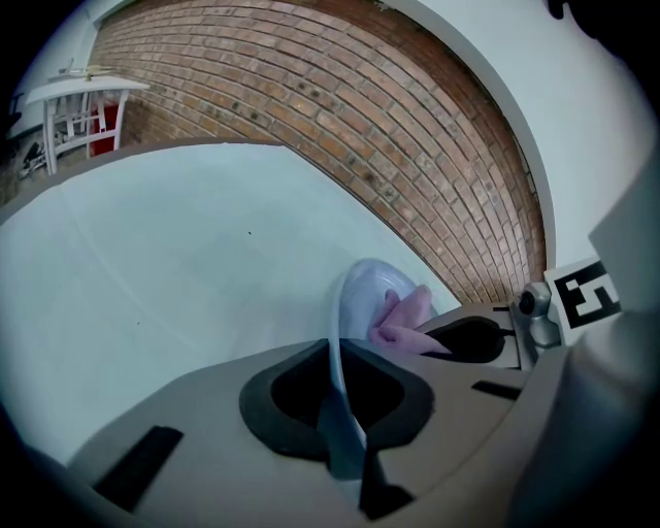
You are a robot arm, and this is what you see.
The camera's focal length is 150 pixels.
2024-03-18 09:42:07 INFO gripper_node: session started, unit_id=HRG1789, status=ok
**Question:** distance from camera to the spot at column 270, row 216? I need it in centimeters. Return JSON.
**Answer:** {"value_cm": 17.6}

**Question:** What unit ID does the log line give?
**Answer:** HRG1789

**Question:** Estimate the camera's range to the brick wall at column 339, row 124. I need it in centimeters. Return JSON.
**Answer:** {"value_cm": 43.3}

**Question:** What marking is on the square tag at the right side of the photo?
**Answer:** It has a blocky black-and-white pattern, like a printed code marker.

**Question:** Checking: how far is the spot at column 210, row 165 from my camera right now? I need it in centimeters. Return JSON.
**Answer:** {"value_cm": 16.0}

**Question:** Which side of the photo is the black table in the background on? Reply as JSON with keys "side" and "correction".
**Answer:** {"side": "left", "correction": "The table in the background is white, not black."}

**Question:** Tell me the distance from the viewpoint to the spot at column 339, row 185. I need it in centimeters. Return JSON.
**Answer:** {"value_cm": 51.8}

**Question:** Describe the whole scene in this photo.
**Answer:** A gripper is over a pale, smooth surface, holding the edge of a clear, curved piece of dishware or plastic with something soft and pink by it. Behind the surface is a brick wall framed by white wall, and a white table stands in the background at the upper left.

